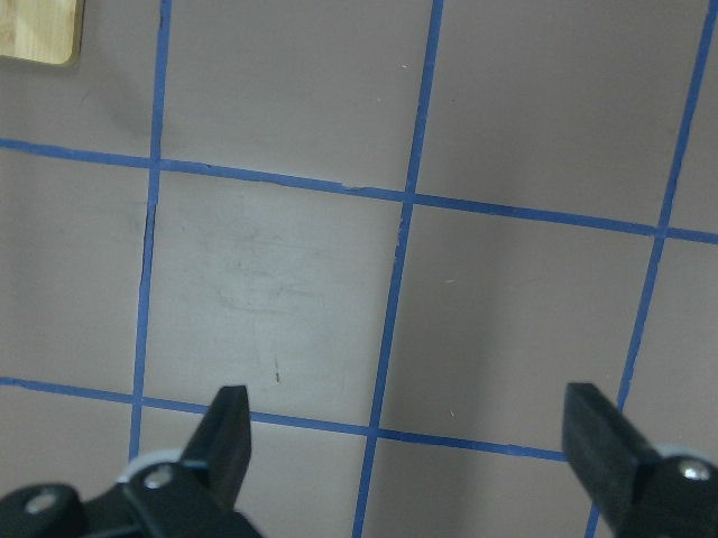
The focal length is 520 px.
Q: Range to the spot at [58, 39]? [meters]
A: 0.465 meters
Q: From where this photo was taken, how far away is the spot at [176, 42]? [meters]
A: 0.472 meters
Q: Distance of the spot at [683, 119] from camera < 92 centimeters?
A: yes
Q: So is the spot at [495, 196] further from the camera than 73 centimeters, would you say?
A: no
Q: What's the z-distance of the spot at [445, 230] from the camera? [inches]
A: 19.3 inches
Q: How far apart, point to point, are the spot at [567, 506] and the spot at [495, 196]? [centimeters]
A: 31.5 centimeters
